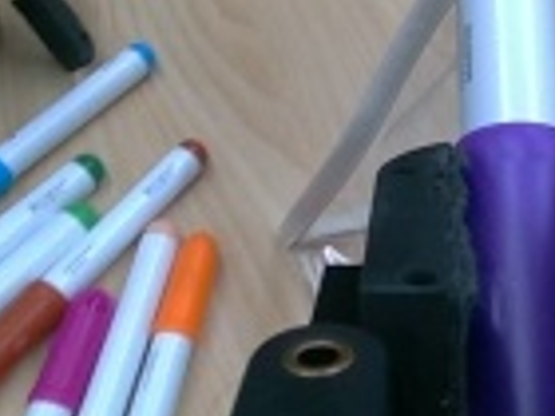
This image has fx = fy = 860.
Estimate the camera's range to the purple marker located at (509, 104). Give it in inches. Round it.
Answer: 4 in or so.
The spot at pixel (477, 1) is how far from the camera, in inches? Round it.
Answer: That's 5 in.
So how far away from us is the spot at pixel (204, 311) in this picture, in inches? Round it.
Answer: Somewhere near 13 in.
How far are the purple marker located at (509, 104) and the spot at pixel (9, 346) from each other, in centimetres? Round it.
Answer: It comes to 25 cm.
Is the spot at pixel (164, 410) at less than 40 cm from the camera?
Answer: yes
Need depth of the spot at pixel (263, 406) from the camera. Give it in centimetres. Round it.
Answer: Around 7 cm.
